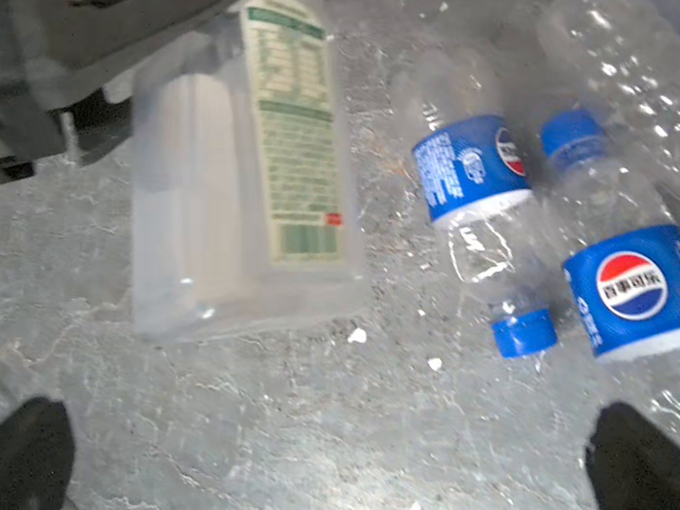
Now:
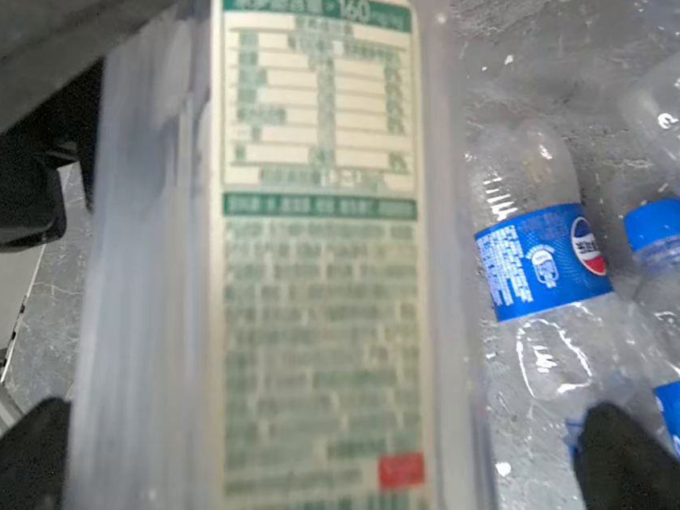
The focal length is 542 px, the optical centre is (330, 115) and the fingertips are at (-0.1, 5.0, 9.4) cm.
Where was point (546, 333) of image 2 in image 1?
[473, 221]
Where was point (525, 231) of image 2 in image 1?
[457, 137]
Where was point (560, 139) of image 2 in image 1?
[488, 69]
